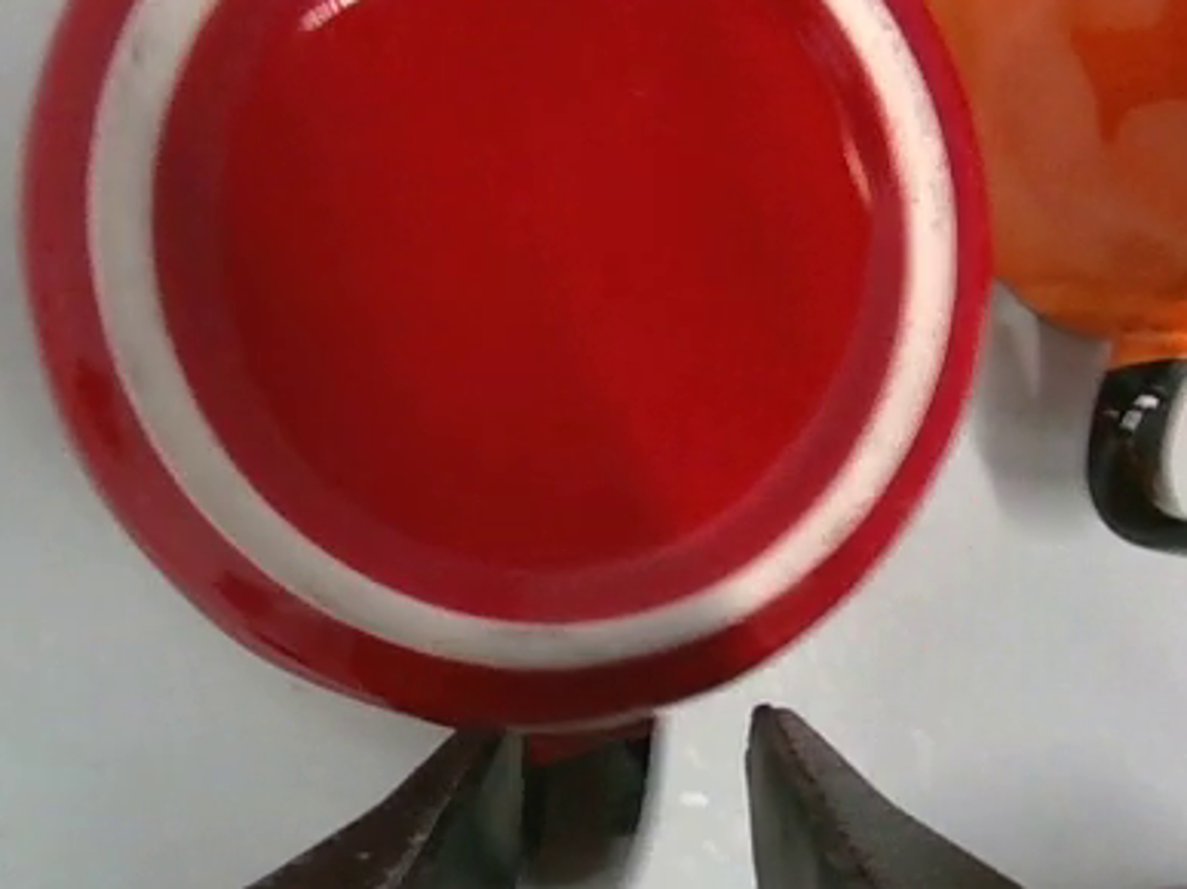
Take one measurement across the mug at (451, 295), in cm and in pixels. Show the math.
Actual size ≈ 9.5 cm
Edges: (32, 295), (983, 295)
Size in pixels = 983 - 32 = 951 px
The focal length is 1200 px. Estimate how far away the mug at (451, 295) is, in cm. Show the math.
Distance from the camera = focal length × actual size / size in pixels = 1200 × 9.5 / 951 = 12.0 cm
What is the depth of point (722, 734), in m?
0.193
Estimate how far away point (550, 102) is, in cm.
11.9
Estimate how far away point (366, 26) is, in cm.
11.6
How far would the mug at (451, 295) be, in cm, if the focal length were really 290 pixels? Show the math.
Distance from the camera = focal length × actual size / size in pixels = 290 × 9.5 / 951 = 2.9 cm
